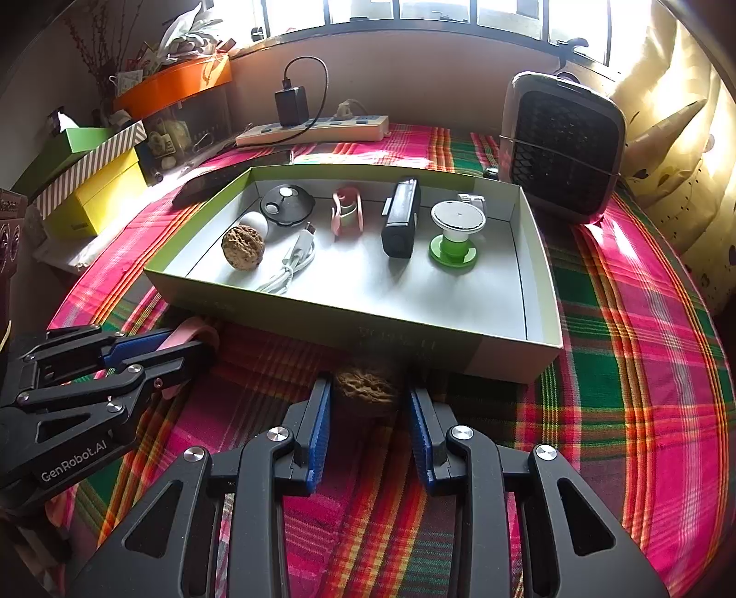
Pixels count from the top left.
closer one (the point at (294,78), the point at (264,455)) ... the point at (264,455)
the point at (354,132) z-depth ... 35 cm
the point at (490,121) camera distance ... 40 cm
